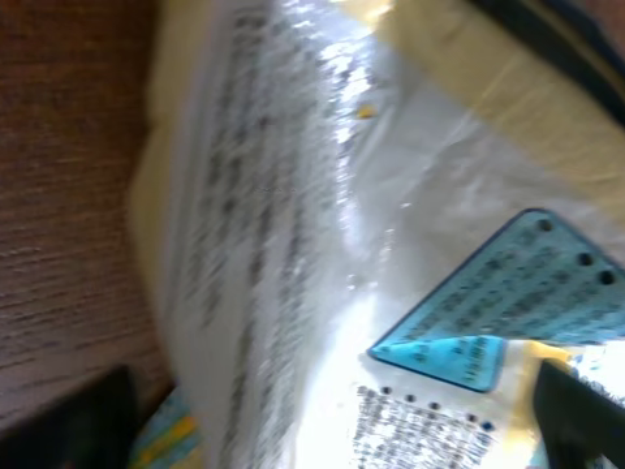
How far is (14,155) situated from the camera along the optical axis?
9.6 cm

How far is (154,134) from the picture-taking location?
0.330 ft

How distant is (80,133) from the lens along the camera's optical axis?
0.321 ft

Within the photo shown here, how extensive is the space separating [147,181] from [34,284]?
0.125ft

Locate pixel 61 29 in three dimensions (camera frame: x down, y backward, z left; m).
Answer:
(-0.043, -0.091, 0.052)

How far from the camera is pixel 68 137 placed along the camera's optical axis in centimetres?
9.8

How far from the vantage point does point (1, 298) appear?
0.105 metres

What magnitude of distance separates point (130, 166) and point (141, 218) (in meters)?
0.013

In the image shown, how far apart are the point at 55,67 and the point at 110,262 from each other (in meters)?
0.046

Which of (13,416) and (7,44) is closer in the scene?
(7,44)

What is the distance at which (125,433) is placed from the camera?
0.095 metres

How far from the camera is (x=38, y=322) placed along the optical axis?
0.357 feet

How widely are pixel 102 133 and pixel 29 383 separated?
6.8 centimetres

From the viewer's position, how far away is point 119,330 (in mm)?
115

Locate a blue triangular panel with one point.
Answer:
(507, 300)

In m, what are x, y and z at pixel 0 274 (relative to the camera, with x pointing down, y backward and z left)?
(0.009, -0.103, 0.073)
